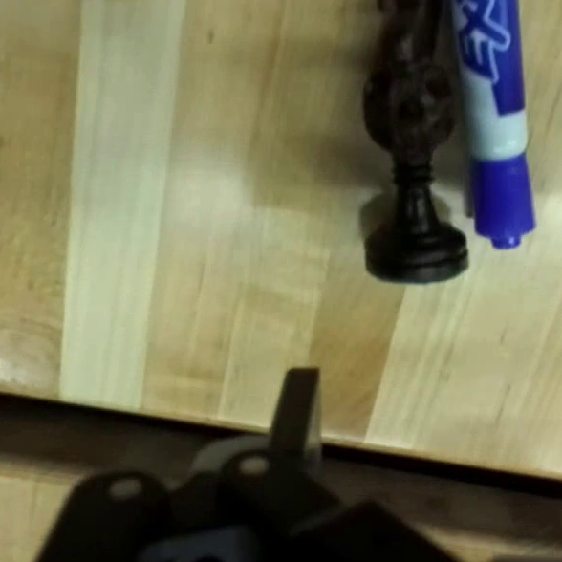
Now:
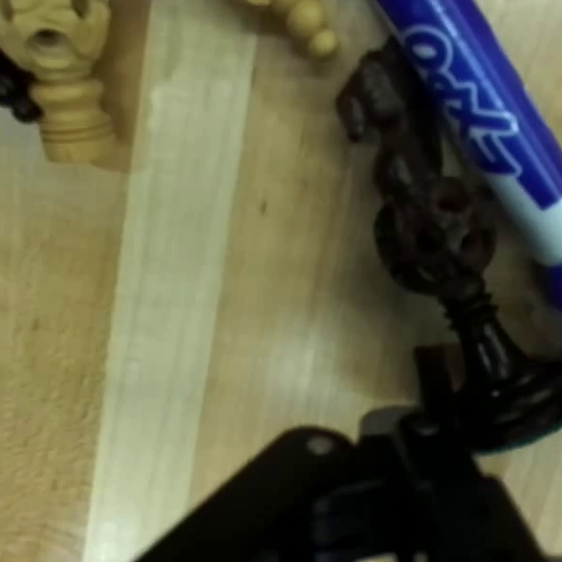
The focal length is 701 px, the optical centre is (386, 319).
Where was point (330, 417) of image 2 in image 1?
[273, 225]
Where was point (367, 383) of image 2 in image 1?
[303, 198]
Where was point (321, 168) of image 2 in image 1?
[262, 0]
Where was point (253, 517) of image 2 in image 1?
on the gripper
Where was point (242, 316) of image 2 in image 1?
[194, 135]
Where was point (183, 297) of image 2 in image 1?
[139, 117]
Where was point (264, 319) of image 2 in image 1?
[214, 138]
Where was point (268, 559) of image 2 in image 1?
on the gripper
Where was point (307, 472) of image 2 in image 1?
on the gripper
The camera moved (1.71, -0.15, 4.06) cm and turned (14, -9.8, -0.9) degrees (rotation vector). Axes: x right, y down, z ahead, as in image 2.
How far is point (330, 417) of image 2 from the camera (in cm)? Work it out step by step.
Match in image 1: (273, 225)
Lens distortion: small
Without the rotation = (273, 225) rotated by (-14, 9.8, 0.9) degrees = (395, 397)
Parallax in x = 395 - 330 = 65 px
Pixels from centre = 395 - 386 = 9 px
Depth = (focal length * move right - pixels from centre * move ahead) / parallax = (701 * 1.71 - 9 * 4.06) / 65 = (1198.71 - 36.54) / 65 = 1162.17 / 65 = 17.9 cm
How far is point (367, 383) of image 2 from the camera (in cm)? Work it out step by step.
Match in image 1: (303, 198)
Lens distortion: small
Without the rotation = (303, 198) rotated by (-14, 9.8, 0.9) degrees = (425, 371)
Parallax in x = 425 - 367 = 58 px
Pixels from centre = 425 - 386 = 39 px
Depth = (focal length * move right - pixels from centre * move ahead) / parallax = (701 * 1.71 - 39 * 4.06) / 58 = (1198.71 - 158.34) / 58 = 1040.37 / 58 = 17.9 cm
